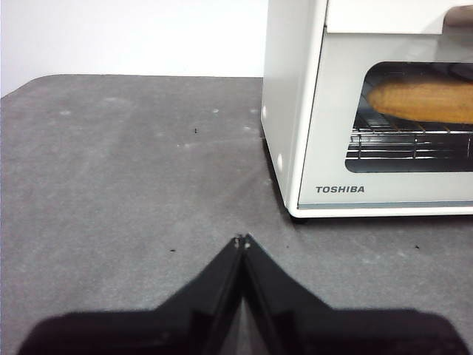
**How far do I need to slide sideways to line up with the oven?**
Right: 0.099 m.

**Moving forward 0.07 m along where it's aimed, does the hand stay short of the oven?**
Yep.

